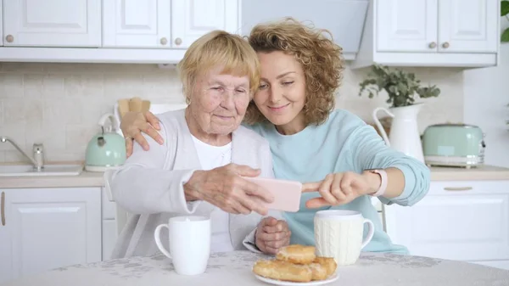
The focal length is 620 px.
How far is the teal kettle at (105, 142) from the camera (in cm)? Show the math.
Opposite edges: (104, 114), (104, 171)
Actual size ≈ 27.9 cm
Apparent size = 171 - 114 = 57 px
Depth = focal length · actual size / apparent size = 620 · 27.9 / 57 = 303.5 cm
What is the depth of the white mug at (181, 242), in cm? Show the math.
Opposite edges: (184, 215), (184, 275)
Actual size ≈ 11.7 cm
Apparent size = 275 - 215 = 60 px
Depth = focal length · actual size / apparent size = 620 · 11.7 / 60 = 120.9 cm
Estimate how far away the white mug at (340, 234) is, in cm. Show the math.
Opposite edges: (314, 232), (374, 232)
Actual size ≈ 12.5 cm
Apparent size = 374 - 314 = 60 px
Depth = focal length · actual size / apparent size = 620 · 12.5 / 60 = 129.2 cm
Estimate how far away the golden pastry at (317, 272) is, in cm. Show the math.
Opposite edges: (308, 265), (328, 277)
Actual size ≈ 4.4 cm
Apparent size = √((328 - 308)² + (277 - 265)²) = 23 px
Depth = focal length · actual size / apparent size = 620 · 4.4 / 23 = 118.6 cm
